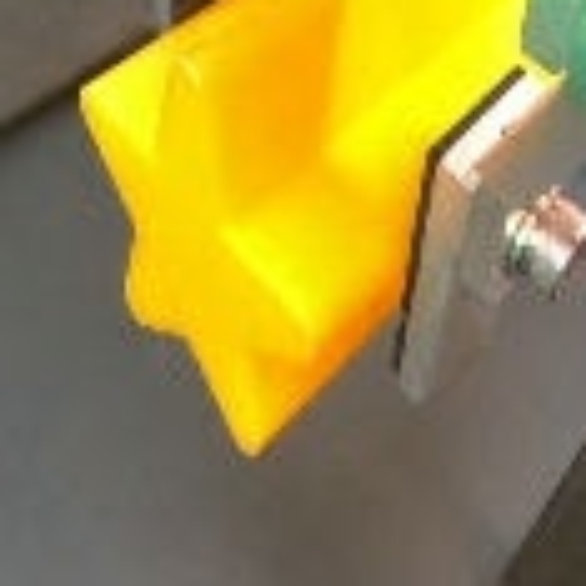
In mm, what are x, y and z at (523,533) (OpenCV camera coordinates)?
(68, 54, 231)

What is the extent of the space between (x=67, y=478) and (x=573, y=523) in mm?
142

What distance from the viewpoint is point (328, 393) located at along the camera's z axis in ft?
0.818

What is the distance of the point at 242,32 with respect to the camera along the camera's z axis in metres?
0.125

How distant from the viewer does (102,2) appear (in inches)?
12.06

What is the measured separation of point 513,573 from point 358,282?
118mm

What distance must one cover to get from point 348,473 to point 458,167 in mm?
135

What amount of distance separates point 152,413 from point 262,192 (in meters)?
0.124

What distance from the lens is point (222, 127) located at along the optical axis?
0.401 feet

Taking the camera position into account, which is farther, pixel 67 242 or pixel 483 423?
pixel 67 242

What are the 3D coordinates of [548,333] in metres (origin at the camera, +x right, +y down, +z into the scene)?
(0.087, 0.011, 0.270)

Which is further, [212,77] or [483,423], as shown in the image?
[483,423]

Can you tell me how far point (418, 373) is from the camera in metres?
0.131

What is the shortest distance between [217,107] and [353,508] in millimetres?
132

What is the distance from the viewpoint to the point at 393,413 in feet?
0.814

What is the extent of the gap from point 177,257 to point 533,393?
159mm

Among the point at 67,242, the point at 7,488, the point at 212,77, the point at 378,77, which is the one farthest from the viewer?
the point at 67,242

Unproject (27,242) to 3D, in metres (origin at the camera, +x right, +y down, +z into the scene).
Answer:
(-0.091, -0.013, 0.268)

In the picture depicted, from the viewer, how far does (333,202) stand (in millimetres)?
130

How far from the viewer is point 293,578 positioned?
0.712 ft

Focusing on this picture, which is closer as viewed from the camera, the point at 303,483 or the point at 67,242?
the point at 303,483

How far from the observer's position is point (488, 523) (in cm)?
23.2

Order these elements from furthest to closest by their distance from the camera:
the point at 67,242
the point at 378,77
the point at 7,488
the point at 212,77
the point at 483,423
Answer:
the point at 67,242
the point at 483,423
the point at 7,488
the point at 378,77
the point at 212,77
